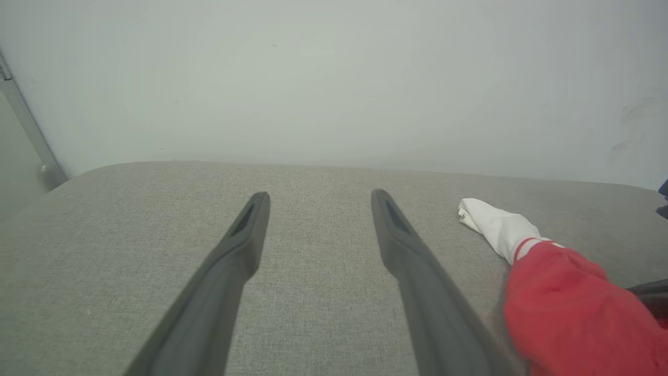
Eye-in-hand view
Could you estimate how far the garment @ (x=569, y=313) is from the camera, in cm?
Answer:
16.0
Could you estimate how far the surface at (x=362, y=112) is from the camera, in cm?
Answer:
54.8
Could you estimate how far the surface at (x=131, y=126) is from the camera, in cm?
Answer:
55.7
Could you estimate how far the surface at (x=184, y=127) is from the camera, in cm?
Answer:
56.1
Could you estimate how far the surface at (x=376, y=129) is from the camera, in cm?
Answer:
57.0
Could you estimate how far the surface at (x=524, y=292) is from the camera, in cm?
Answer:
18.9
